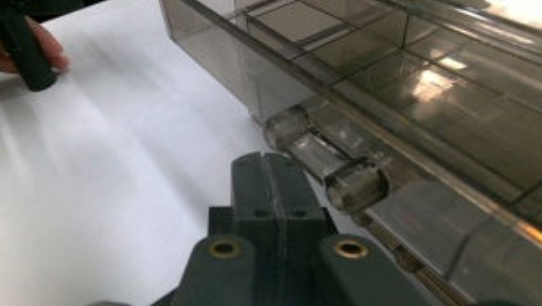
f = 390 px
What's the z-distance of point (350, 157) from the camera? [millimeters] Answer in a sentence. The depth of point (350, 157) is 87 mm.
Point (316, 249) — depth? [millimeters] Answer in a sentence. Point (316, 249) appears at a camera distance of 69 mm.
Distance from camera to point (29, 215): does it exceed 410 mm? No.
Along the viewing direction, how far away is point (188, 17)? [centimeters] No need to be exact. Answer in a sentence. The z-distance from the camera to point (188, 17) is 15 cm.
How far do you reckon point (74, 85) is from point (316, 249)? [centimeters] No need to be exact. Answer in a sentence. Point (316, 249) lies at a distance from point (74, 85) of about 29 cm.
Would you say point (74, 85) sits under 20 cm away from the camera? No.
